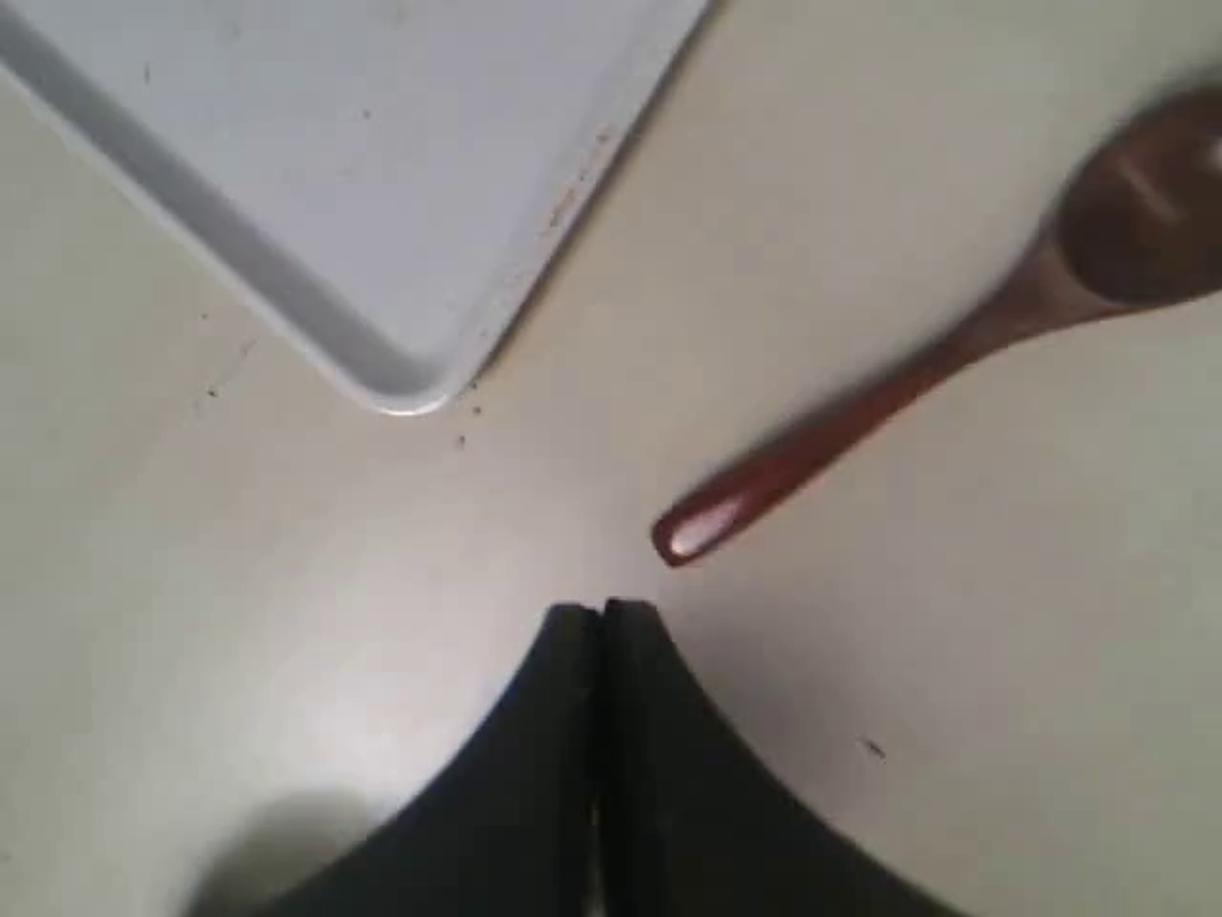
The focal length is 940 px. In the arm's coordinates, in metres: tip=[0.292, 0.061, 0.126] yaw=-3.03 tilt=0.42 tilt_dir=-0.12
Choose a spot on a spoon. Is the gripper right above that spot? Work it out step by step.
Spoon: pixel (1131, 243)
Going straight down, the gripper lands at: (815, 413)
Gap right in the image ≈ 0.067 m
Gap up in the image ≈ 0.047 m
Image right, in the arm's axes = (cos(yaw), sin(yaw)) = (cos(-3.03), sin(-3.03)) = (-0.994, -0.111)
Image up, in the arm's axes = (-sin(yaw), cos(yaw)) = (0.111, -0.994)
Move = gap right * image right + gap up * image up = 0.067 * (-0.994, -0.111) + 0.047 * (0.111, -0.994) = (-0.061, -0.054) m
New position = tip + move = (0.292, 0.061) + (-0.061, -0.054) = (0.231, 0.007) m
Distance to move = sqrt((-0.061)^2 + (-0.054)^2) = 0.081 m
Lined up (within 0.02 m)? 0.081 >= 0.02, so no
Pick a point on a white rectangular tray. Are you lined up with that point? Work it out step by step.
White rectangular tray: pixel (384, 163)
Going straight down, the gripper lands at: (815, 413)
Gap right in the image ≈ -0.136 m
Gap up in the image ≈ 0.061 m
Image right, in the arm's axes = (cos(yaw), sin(yaw)) = (cos(-3.03), sin(-3.03)) = (-0.994, -0.111)
Image up, in the arm's axes = (-sin(yaw), cos(yaw)) = (0.111, -0.994)
Move = gap right * image right + gap up * image up = -0.136 * (-0.994, -0.111) + 0.061 * (0.111, -0.994) = (0.142, -0.046) m
New position = tip + move = (0.292, 0.061) + (0.142, -0.046) = (0.434, 0.015) m
Distance to move = sqrt(0.142^2 + (-0.046)^2) = 0.149 m
Lined up (within 0.02 m)? 0.149 >= 0.02, so no
